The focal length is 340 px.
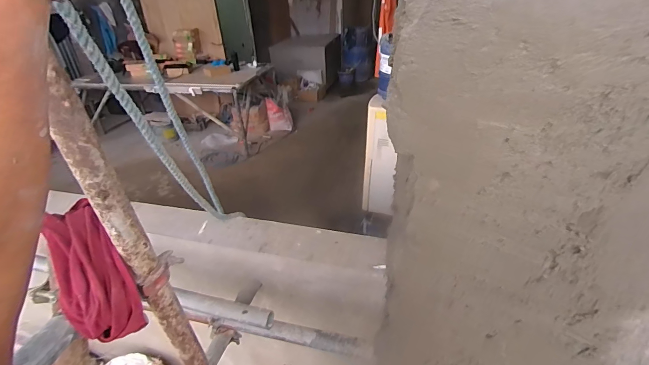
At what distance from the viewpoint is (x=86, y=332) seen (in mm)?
494

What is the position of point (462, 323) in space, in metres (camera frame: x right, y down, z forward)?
(0.144, 0.147, 0.347)

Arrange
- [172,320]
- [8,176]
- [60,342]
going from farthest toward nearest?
[172,320] → [60,342] → [8,176]

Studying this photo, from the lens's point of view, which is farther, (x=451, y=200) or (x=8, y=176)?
(x=451, y=200)

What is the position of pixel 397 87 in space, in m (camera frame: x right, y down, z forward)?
(0.056, -0.072, 0.256)

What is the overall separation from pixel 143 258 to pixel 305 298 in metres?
0.663

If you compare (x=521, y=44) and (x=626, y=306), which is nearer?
(x=521, y=44)

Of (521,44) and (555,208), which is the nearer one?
(521,44)

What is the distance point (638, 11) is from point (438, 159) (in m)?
0.140

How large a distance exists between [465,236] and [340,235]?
2.732 ft

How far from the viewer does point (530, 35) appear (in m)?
0.213

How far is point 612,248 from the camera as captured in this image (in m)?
0.265

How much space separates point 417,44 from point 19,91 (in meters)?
0.243

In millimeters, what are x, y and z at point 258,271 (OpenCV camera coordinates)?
(-218, 291, 1094)

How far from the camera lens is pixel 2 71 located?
0.173m

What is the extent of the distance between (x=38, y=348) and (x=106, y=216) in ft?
0.664

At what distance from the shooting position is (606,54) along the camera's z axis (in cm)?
20.6

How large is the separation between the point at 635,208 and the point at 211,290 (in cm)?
122.5

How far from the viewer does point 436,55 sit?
235 mm

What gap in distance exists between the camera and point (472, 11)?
0.705ft

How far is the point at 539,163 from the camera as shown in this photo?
0.249 meters

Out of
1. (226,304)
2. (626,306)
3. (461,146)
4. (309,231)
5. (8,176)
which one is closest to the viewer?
(8,176)

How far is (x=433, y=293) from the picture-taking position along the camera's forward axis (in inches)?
13.31
